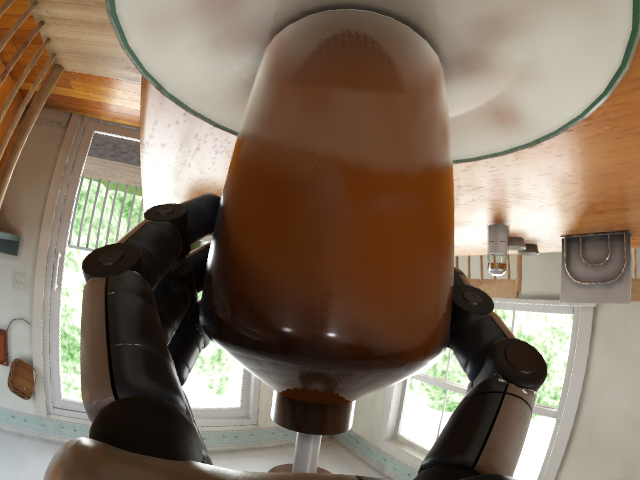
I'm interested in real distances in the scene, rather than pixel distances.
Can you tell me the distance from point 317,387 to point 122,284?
6.1 centimetres

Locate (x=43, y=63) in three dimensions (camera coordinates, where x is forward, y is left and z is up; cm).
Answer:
(98.3, 143.4, 91.5)

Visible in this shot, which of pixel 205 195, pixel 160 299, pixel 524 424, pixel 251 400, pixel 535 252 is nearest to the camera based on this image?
pixel 524 424

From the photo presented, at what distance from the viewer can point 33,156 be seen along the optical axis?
1.41m

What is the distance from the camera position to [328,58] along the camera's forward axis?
96 mm

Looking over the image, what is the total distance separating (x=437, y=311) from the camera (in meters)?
0.09

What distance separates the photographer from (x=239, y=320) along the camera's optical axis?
7.9 centimetres

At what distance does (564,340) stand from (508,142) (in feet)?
16.85

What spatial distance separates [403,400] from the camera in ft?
6.45

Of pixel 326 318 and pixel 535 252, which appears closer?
pixel 326 318

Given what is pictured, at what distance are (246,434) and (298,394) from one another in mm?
2512

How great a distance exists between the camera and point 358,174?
0.08m

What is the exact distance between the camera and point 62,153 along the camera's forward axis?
1513mm

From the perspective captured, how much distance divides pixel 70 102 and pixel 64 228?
0.81m

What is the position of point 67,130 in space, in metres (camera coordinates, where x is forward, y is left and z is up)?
(1.525, 1.687, 0.732)

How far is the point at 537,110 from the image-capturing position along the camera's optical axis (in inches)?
5.62

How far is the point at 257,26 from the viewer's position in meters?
0.12

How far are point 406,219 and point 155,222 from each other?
77 mm

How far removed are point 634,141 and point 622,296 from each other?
0.39 meters

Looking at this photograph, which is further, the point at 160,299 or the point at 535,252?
the point at 535,252

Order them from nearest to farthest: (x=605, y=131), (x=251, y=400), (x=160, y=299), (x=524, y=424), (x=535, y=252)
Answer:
(x=524, y=424) < (x=160, y=299) < (x=605, y=131) < (x=535, y=252) < (x=251, y=400)

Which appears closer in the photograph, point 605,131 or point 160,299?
point 160,299

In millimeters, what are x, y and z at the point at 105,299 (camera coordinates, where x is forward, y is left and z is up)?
(55, 45, -13)
